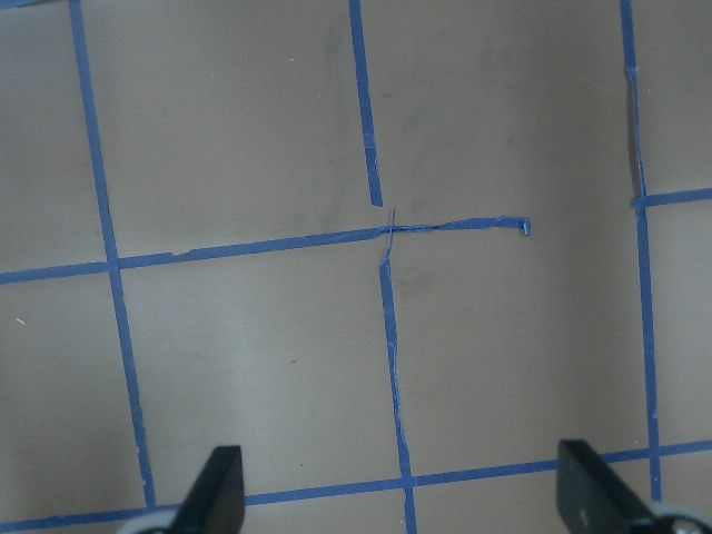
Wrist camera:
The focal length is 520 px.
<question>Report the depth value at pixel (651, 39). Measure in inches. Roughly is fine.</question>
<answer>18</answer>
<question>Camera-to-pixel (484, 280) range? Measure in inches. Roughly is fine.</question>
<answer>19</answer>
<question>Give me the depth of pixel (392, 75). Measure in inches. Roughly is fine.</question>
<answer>18</answer>
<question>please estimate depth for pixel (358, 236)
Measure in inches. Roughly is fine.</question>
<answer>18</answer>
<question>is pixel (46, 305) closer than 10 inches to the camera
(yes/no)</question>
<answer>no</answer>
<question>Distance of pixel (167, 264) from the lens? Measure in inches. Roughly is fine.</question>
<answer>19</answer>
